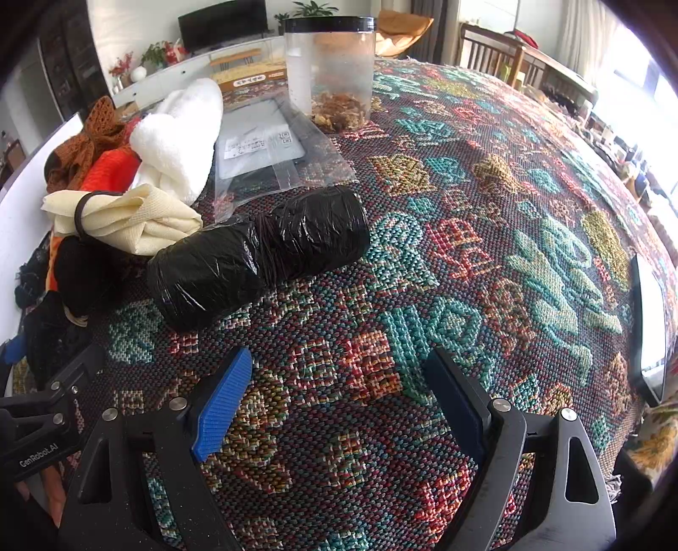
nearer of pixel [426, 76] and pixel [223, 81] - Pixel [223, 81]
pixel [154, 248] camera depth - 0.112 m
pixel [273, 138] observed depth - 0.194 m
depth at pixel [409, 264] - 0.142 m
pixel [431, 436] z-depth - 0.095 m
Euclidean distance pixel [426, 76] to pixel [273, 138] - 0.383 m
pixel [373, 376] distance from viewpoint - 0.112 m
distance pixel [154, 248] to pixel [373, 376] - 0.127 m
